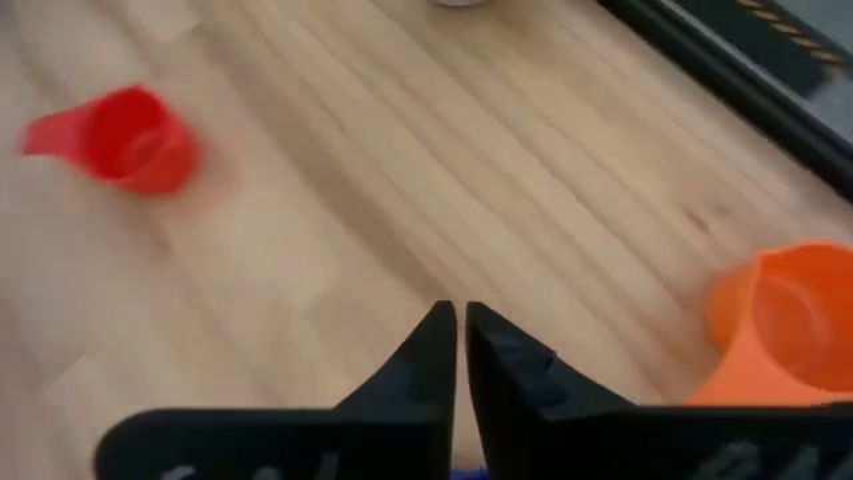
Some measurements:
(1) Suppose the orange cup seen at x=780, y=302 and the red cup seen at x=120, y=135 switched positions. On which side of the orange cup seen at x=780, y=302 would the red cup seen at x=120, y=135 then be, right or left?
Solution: right
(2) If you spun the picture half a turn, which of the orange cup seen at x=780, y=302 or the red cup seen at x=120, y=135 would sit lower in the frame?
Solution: the red cup
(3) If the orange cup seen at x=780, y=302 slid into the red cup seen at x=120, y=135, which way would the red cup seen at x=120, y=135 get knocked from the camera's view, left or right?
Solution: left
